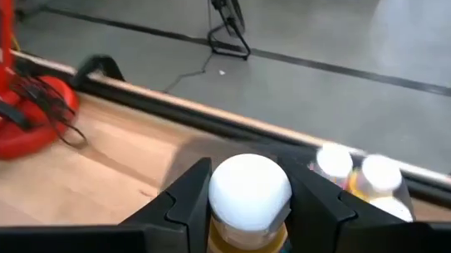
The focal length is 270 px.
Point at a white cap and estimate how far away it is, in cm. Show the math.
Location: (251, 192)
Endpoints: (212, 174), (281, 208)
Size in pixels = sqrt((281 - 212)^2 + (208 - 174)^2) = 77 px
Actual size: about 2.6 cm
Depth = focal length * actual size / size in pixels = 270 * 2.6 / 77 = 9.1 cm
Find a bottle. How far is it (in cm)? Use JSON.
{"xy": [331, 166], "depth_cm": 20.7}
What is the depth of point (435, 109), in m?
1.438
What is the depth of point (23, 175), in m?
0.346
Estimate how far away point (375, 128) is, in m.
1.377
